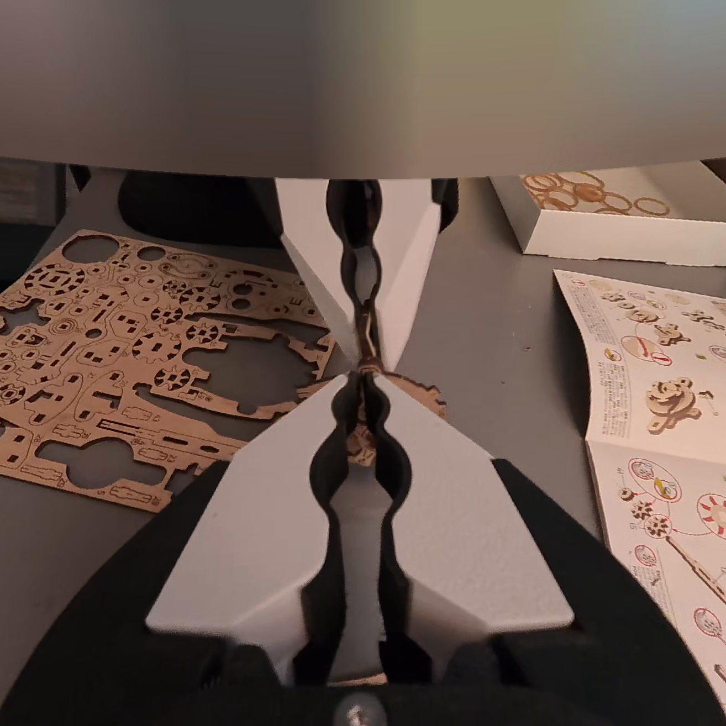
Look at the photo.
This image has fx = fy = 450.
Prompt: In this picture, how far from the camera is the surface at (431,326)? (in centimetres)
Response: 26.6 centimetres

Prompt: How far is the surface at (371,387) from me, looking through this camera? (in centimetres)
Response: 12.4 centimetres

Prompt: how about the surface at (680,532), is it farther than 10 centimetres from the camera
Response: Yes

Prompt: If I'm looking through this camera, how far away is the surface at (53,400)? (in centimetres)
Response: 20.2 centimetres

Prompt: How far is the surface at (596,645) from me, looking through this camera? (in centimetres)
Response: 5.7 centimetres

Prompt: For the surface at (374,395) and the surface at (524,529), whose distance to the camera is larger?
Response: The surface at (374,395)

